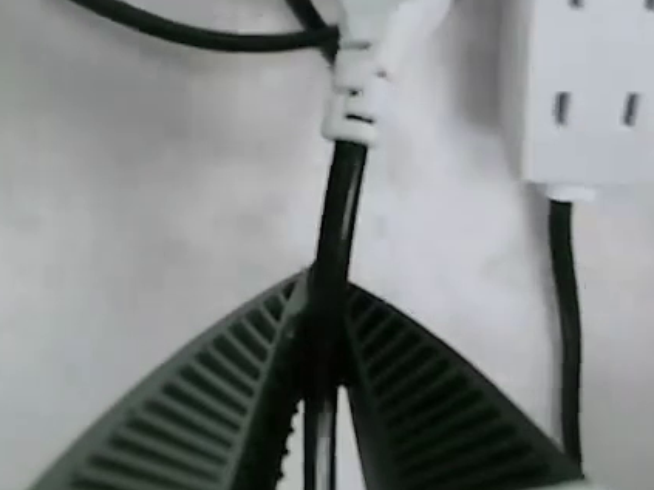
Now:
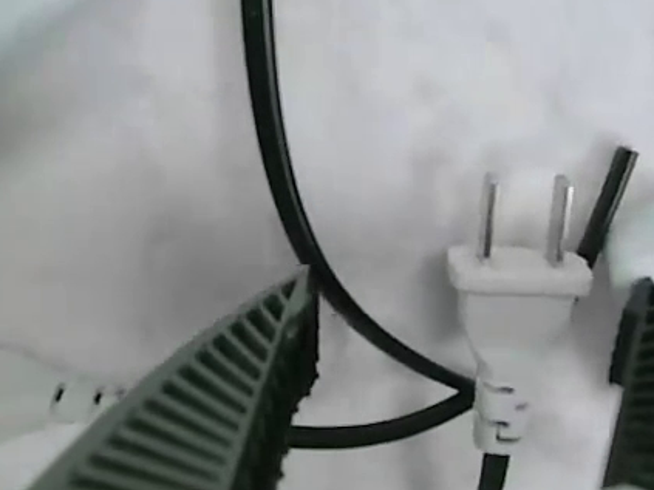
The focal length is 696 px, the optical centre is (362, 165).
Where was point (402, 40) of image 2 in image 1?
out of view
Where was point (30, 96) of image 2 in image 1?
out of view
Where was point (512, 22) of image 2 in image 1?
out of view
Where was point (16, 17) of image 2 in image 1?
out of view
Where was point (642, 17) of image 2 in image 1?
out of view
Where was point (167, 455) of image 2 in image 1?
on the gripper
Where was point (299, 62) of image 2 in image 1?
out of view
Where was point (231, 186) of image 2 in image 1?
out of view
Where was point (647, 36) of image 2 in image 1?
out of view
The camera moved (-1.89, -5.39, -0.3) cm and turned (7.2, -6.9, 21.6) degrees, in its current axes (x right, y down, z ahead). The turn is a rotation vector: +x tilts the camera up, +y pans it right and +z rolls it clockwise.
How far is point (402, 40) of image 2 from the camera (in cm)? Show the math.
Same point in image 1: out of view, so can't triangulate
Depth ≈ 11.9 cm
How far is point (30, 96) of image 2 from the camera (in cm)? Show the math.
Same point in image 1: out of view, so can't triangulate
Depth ≈ 12.6 cm
